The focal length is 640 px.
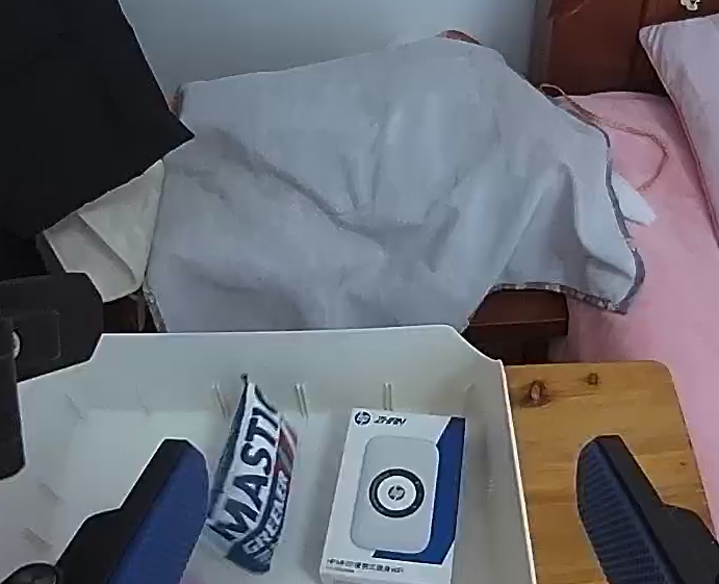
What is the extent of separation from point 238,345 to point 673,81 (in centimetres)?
67.1

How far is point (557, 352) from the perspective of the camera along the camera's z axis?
70.8cm

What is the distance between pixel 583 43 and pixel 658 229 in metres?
0.304

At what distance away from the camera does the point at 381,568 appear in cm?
33.6

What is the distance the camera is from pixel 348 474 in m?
0.377

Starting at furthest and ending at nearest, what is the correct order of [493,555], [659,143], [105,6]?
[659,143]
[105,6]
[493,555]

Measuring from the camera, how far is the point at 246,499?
1.175ft

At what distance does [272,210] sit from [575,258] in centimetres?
33.0

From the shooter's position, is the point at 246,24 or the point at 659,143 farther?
the point at 246,24

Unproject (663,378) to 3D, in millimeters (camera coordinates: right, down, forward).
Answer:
(229, 67, 444)

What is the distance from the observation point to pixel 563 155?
634 millimetres

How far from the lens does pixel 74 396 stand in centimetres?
41.8

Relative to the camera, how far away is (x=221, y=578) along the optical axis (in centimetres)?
36.1

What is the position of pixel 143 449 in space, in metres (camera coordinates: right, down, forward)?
(-0.153, 0.110, 0.424)

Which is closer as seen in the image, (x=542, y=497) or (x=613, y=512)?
(x=613, y=512)

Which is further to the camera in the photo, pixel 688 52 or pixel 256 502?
pixel 688 52

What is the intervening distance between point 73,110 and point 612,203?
55.4cm

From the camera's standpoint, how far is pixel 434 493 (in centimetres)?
36.2

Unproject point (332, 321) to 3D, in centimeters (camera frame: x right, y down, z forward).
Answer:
(-2.8, 3.0, 66.3)

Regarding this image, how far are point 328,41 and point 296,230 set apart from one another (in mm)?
411

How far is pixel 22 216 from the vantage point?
0.505 meters

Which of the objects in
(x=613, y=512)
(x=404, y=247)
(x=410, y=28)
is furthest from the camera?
(x=410, y=28)

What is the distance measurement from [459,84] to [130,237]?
0.400m
